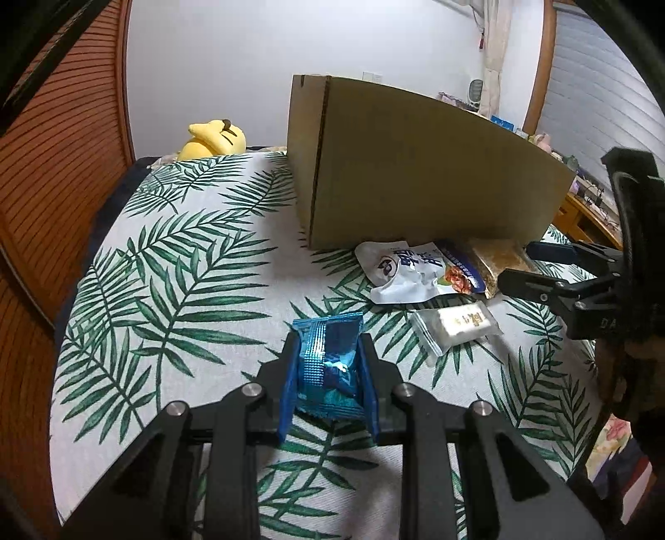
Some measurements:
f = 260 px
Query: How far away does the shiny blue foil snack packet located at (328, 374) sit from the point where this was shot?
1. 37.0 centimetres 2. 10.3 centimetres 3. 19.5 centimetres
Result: 2
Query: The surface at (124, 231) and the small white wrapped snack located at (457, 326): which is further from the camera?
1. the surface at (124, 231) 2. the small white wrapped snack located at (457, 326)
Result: 1
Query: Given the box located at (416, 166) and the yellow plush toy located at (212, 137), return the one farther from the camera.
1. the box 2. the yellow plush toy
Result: 2
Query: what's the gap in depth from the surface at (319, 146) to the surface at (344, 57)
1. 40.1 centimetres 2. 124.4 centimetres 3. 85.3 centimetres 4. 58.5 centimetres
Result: 2
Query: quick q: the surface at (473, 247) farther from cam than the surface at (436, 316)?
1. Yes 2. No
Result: 1
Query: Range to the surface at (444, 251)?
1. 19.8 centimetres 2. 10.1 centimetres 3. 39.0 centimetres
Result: 1
